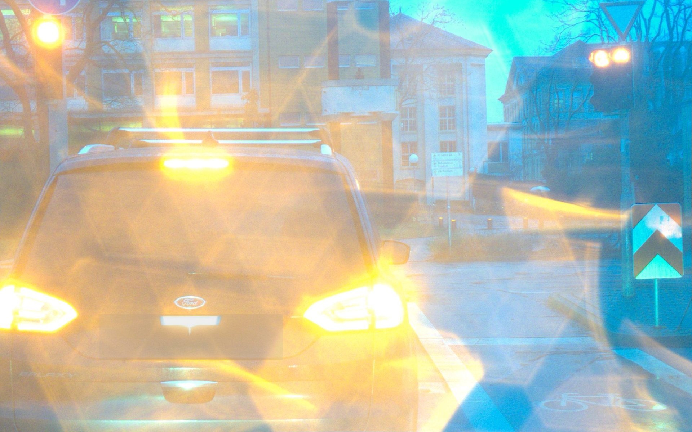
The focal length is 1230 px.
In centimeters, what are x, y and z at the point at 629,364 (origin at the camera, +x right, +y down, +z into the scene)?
(287, 152, 1239)

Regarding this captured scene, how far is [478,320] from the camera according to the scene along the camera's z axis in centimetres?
1259

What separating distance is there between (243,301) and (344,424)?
0.61 m

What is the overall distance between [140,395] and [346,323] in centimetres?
84

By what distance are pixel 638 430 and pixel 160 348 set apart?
8.54 meters

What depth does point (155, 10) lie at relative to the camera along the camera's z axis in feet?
41.8

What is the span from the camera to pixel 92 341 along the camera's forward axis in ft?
15.5

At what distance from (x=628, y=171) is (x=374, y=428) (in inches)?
326

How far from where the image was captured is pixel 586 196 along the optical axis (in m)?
12.5

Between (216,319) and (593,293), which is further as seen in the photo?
(593,293)

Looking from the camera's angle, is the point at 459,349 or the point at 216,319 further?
the point at 459,349

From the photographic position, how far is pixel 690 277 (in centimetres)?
1237

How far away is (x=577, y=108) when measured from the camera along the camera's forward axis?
496 inches

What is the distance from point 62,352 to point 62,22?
8.50m

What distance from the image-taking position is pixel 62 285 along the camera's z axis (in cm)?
474

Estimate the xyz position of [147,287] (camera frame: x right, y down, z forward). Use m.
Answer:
(-0.75, 0.29, 4.73)

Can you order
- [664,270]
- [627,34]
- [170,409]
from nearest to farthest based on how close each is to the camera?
[170,409], [664,270], [627,34]

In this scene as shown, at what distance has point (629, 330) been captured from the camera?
12.4m

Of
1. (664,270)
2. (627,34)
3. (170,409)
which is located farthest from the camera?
(627,34)

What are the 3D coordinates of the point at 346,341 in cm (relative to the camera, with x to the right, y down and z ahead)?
(1, 51, 482)

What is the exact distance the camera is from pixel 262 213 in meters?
4.77

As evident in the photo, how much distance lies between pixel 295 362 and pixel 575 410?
8198 millimetres

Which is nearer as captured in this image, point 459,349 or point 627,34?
point 459,349
